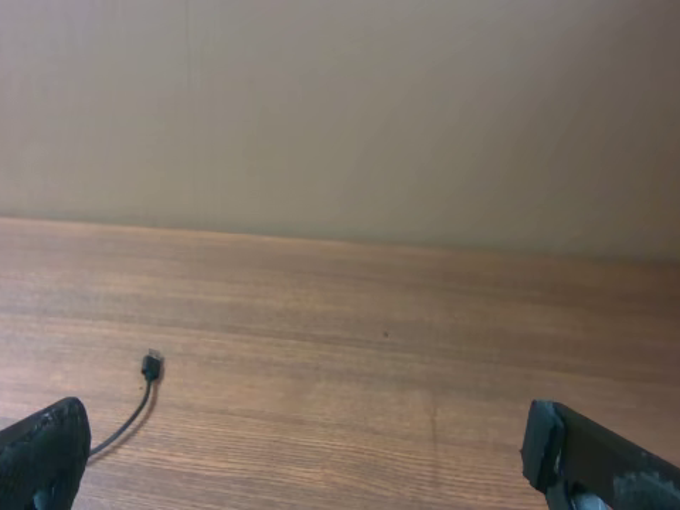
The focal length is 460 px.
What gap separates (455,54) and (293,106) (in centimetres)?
20.1

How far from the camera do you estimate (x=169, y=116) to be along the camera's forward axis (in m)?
0.584

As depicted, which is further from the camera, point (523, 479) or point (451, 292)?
point (451, 292)

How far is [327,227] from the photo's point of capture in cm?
64.1

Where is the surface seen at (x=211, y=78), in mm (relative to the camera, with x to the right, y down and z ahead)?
(-160, -220, 562)

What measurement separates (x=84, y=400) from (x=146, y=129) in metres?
0.381

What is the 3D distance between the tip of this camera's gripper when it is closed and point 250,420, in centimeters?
26.2

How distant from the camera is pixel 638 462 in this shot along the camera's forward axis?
0.230 feet

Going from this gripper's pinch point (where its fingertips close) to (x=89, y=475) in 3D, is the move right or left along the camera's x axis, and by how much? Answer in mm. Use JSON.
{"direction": "left", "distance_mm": 154}

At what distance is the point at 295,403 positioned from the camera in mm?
354

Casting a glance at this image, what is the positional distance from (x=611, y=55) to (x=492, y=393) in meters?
0.417

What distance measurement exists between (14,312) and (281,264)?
28.3 cm

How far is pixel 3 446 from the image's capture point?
6.7 centimetres

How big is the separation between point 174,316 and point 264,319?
0.088 m

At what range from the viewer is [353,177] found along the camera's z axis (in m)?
0.610

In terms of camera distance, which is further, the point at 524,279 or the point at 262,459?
the point at 524,279

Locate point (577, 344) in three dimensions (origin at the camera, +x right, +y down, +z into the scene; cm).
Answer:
(22.5, 8.5, 44.7)

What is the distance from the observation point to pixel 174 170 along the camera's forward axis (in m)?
0.615

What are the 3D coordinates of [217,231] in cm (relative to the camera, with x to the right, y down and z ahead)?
(-17.7, -3.4, 65.2)

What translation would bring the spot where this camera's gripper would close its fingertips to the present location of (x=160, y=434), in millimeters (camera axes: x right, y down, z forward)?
(-121, 92, 221)

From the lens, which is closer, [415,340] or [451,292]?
[415,340]

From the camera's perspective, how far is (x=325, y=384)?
0.374m

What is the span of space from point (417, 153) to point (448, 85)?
88mm

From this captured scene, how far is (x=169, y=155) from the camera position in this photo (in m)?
0.606

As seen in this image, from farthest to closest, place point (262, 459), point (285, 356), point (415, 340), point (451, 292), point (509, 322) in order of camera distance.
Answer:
point (451, 292), point (509, 322), point (415, 340), point (285, 356), point (262, 459)

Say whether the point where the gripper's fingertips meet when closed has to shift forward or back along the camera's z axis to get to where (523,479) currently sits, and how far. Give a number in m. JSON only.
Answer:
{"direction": "forward", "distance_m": 0.211}

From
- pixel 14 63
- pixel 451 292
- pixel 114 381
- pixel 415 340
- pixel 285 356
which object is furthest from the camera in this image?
pixel 14 63
